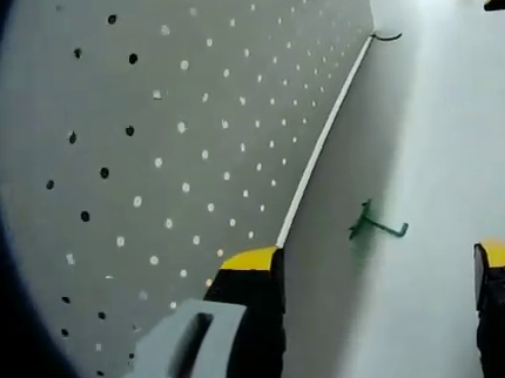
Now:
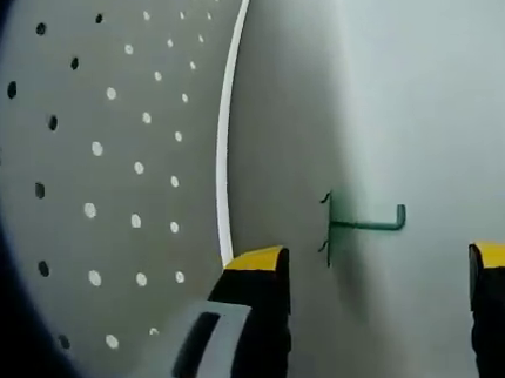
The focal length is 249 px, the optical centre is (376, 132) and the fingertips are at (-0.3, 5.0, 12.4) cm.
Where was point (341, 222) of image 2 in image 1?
[369, 219]
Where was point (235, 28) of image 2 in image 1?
[339, 96]
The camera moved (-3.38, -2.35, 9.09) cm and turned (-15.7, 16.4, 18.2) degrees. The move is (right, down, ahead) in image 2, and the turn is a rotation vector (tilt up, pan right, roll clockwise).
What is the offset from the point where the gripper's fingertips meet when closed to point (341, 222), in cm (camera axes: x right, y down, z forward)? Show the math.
In image 1: (369, 219)
Lens distortion: small
With the camera's turn undone = (369, 219) rotated by (15.7, -16.4, -18.2) degrees = (315, 159)
Shift in y = 159 - 222 = -63 px
Pixels from centre = 159 - 132 = 27 px
Depth = (focal length * move down - pixels from centre * move ahead) / shift = (249 * (-2.35) - 27 * 9.09) / (-63) = (-585.15 - 245.43) / (-63) = -830.58 / (-63) = 13.2 cm
Right of the camera: about -2.0 cm
Down from the camera: about 5.0 cm
Offset = (right, down, depth) - fingertips = (-2.0, 5.0, 13.2) - (-0.3, 5.0, 12.4) = (-1.7, 0.0, 0.8) cm
Is that point where the fingertips would close? maybe
